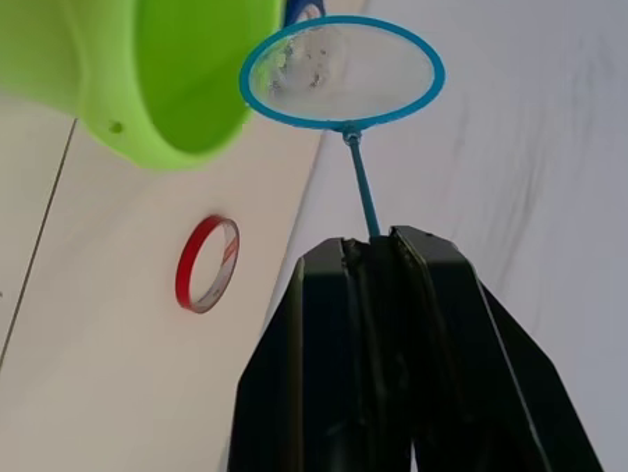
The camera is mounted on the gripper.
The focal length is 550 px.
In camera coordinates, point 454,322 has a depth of 6 centimetres.
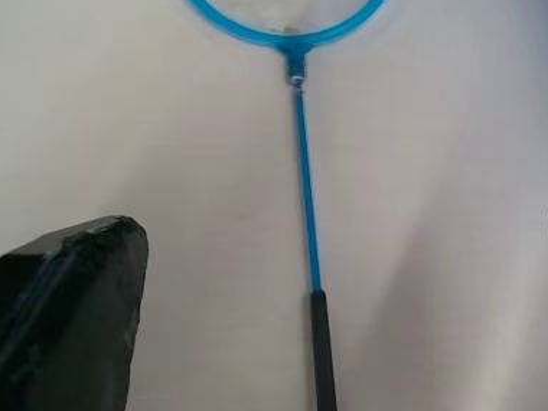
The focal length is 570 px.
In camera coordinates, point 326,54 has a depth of 17 centimetres.
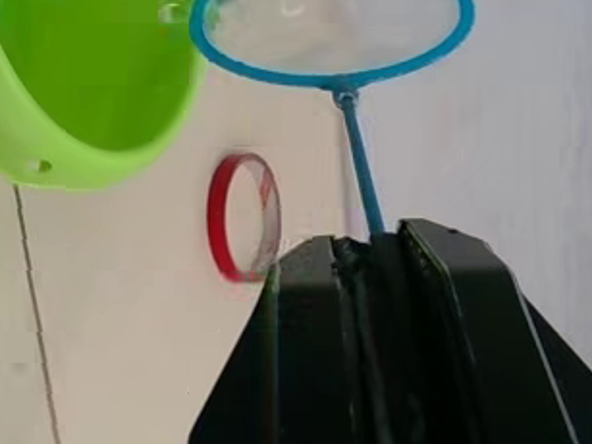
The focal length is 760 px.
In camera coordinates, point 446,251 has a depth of 8 centimetres.
